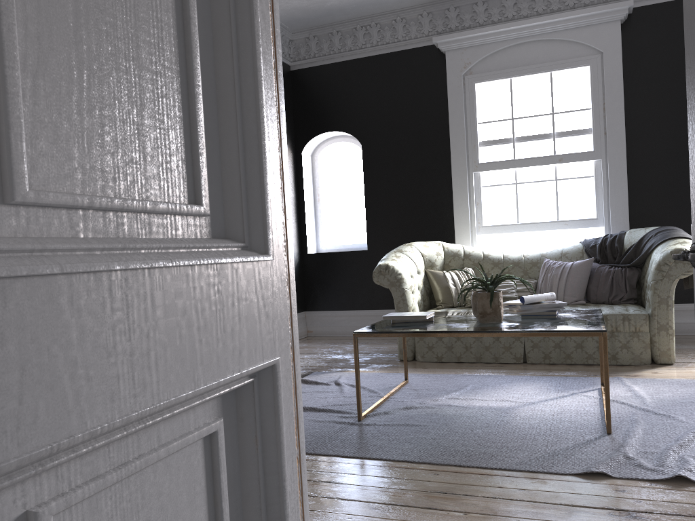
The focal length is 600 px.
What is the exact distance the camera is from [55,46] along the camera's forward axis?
63cm

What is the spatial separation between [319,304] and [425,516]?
5.52 metres

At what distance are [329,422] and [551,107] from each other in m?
4.61

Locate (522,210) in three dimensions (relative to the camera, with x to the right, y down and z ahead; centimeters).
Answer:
(198, -70, 681)

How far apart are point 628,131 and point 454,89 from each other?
1930 millimetres

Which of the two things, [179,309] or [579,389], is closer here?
[179,309]

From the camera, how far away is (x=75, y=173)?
0.65m

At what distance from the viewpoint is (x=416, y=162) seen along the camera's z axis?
7.26 metres

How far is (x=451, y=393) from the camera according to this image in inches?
168

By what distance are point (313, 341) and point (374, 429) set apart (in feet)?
12.7

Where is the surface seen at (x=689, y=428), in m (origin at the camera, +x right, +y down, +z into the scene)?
(1.84, 0.84, 3.23)

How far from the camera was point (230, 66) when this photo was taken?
0.91 metres

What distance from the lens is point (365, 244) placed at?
786 cm

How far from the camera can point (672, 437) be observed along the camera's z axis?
3.10m

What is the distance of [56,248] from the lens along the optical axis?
1.92 ft

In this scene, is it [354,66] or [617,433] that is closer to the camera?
[617,433]

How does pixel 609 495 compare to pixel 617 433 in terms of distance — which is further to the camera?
pixel 617 433

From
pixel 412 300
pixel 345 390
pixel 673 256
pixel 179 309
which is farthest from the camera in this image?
pixel 412 300

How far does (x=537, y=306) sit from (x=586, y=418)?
2.56 ft

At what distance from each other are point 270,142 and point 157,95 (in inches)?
8.9

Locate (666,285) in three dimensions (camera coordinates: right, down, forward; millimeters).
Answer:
(2574, 108, 4850)

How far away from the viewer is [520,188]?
6.81 m

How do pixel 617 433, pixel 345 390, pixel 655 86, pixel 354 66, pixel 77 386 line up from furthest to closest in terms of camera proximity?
pixel 354 66, pixel 655 86, pixel 345 390, pixel 617 433, pixel 77 386
